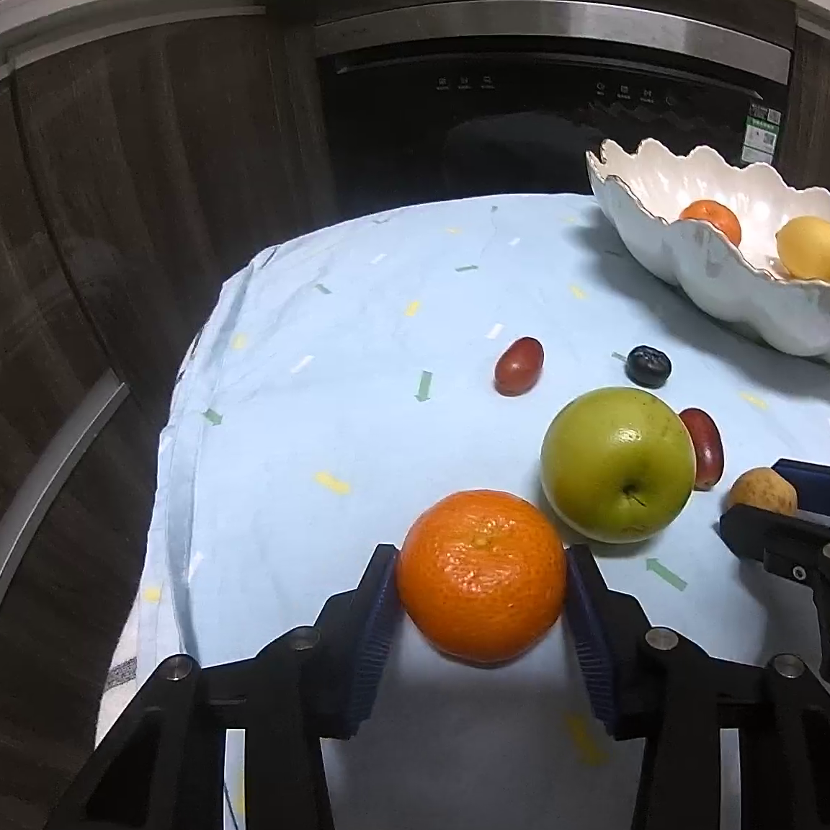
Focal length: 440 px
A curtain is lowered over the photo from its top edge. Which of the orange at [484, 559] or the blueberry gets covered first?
the blueberry

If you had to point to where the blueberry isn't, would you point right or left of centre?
left

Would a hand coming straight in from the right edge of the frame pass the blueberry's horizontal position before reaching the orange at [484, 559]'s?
yes

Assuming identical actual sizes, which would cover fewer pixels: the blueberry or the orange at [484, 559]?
the blueberry

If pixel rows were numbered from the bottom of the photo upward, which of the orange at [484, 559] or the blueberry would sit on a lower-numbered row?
the orange

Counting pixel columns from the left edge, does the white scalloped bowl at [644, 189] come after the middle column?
yes

